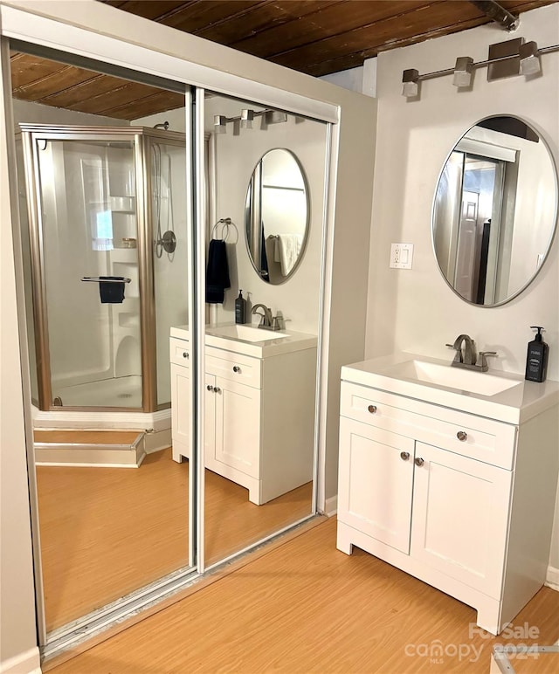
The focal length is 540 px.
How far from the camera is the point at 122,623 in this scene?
2004 mm

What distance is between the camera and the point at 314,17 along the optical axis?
223cm

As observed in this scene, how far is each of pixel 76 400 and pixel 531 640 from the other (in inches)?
76.4

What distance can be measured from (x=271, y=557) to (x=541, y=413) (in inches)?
52.2

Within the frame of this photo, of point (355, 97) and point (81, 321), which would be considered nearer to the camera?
point (81, 321)

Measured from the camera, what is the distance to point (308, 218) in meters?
2.62

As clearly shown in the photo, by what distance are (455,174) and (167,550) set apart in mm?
2111

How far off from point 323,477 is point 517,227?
1523mm

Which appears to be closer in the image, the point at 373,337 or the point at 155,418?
the point at 155,418

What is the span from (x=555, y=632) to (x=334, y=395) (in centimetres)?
134

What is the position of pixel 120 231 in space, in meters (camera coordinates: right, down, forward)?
(-0.63, -0.41, 2.12)

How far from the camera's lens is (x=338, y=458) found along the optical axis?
2.75 m

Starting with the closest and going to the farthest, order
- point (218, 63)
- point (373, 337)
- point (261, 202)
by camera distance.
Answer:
1. point (218, 63)
2. point (261, 202)
3. point (373, 337)

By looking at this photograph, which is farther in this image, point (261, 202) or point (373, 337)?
point (373, 337)

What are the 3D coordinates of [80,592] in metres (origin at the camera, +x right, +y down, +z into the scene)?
(-0.77, 0.99, 2.08)

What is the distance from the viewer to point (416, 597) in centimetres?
221

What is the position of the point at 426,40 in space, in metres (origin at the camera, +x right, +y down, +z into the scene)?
(0.69, -1.38, 2.50)

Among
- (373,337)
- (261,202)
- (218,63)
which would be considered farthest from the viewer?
(373,337)

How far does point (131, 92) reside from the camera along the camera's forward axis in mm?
1921

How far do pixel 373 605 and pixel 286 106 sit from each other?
211cm

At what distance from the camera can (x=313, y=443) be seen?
281cm

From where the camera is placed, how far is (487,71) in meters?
2.29

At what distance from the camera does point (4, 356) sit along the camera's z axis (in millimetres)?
1602
